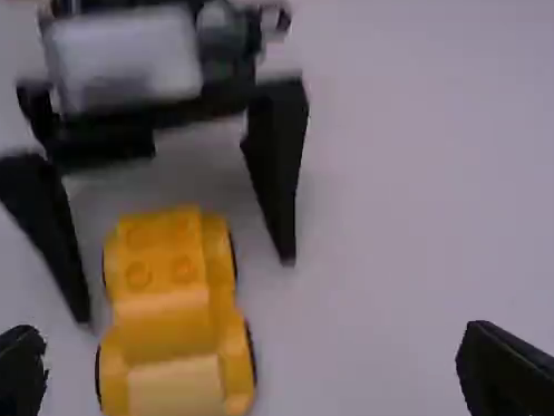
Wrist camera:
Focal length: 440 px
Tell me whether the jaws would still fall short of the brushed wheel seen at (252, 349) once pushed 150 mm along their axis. No.
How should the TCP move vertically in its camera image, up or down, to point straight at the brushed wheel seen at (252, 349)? Down.
